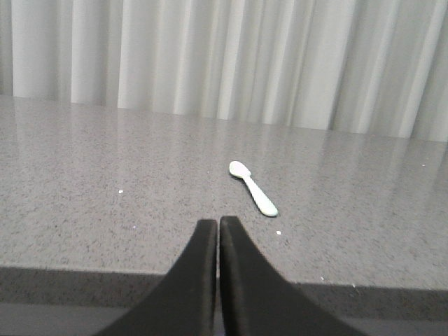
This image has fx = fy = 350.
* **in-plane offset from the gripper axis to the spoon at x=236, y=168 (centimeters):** right by 3.8, down by 14.8
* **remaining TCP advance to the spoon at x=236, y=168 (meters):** 0.389
